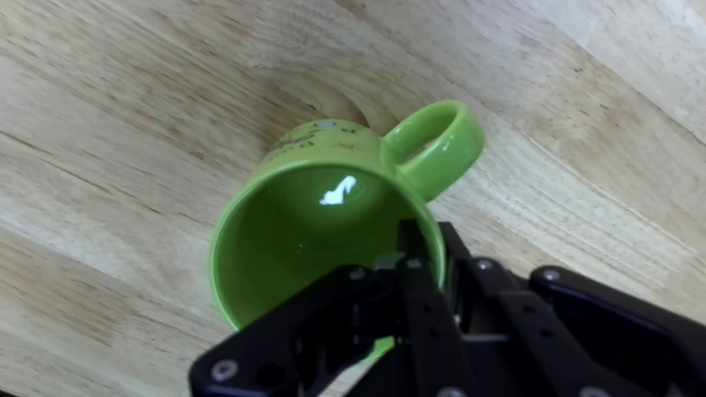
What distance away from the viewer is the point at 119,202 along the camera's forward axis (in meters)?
0.233

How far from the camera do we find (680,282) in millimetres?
268

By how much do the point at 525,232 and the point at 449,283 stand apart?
0.417 ft

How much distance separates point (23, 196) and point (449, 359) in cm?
25.7

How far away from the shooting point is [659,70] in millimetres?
220

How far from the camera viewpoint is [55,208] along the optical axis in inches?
9.15

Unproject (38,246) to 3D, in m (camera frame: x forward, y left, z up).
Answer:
(0.240, 0.188, -0.027)

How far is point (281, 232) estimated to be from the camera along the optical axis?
0.227 meters

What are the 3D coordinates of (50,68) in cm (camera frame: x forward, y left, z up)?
(20.7, 15.5, 6.8)

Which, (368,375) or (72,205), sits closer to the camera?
(368,375)

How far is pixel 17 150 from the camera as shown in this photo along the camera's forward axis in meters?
0.220

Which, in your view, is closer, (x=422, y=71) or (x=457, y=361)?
(x=457, y=361)

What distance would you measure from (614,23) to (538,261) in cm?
14.0

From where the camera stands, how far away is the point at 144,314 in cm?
25.9

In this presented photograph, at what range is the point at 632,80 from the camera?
22.1 cm

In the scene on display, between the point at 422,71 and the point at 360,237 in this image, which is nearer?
the point at 422,71

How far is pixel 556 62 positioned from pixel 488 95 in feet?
0.127
